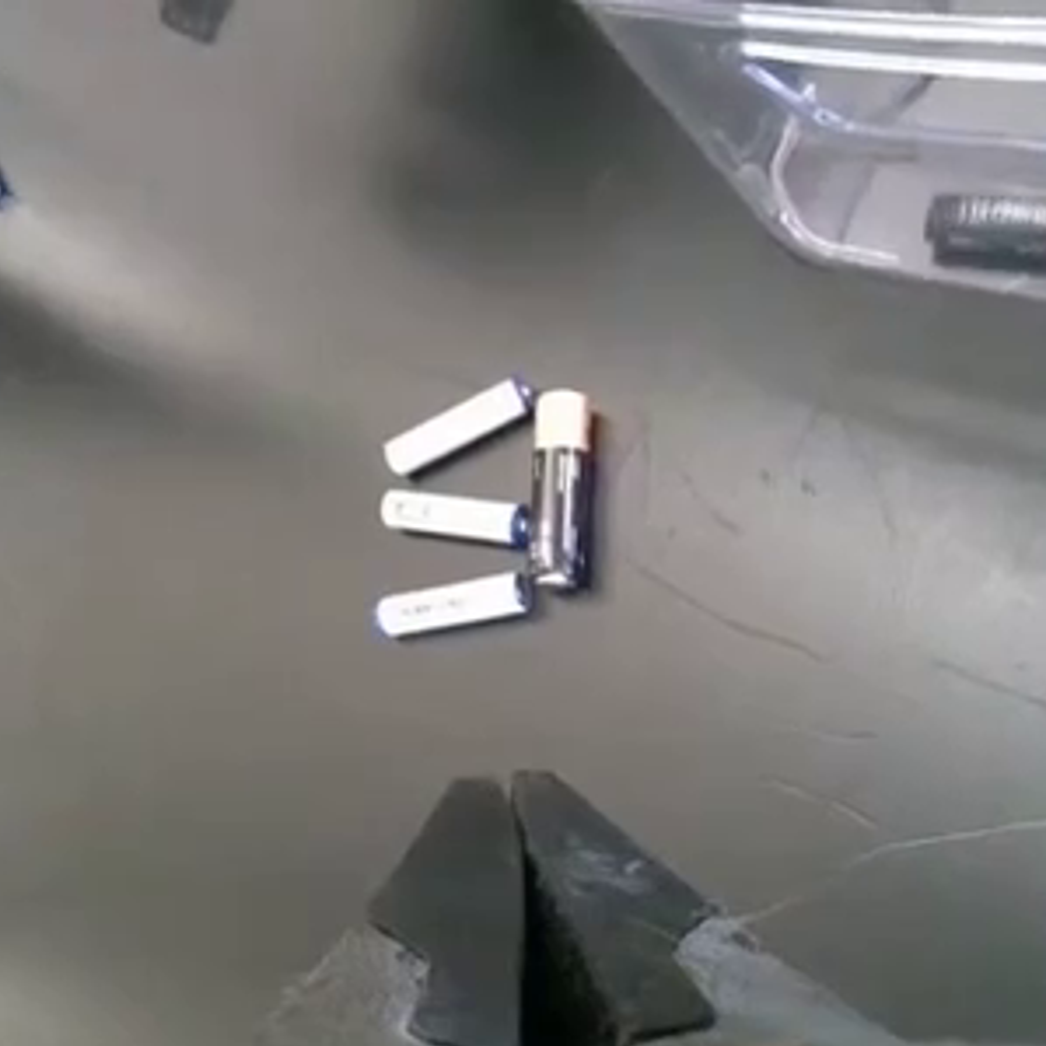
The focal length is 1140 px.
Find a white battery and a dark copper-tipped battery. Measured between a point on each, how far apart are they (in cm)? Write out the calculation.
White battery: pixel (498, 404), depth ≈ 30.5 cm
Dark copper-tipped battery: pixel (1012, 232), depth ≈ 24.0 cm
Difference in the image plane ≈ 10.6 cm
Depth difference = 30.5 − 24.0 = 6.5 cm
Distance = √(difference in the image plane² + depth difference²) = √(10.6² + 6.5²) = 12.4 cm
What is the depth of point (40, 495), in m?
0.412
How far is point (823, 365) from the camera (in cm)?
26.5
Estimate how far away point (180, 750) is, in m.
0.347
